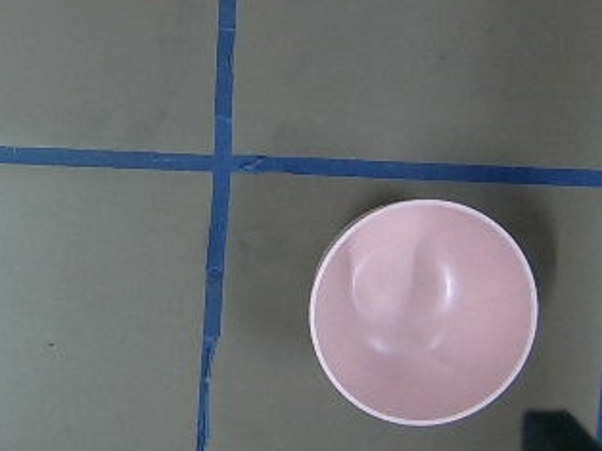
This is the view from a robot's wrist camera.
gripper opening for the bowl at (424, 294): 0.117 m
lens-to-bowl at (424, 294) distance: 0.511 m
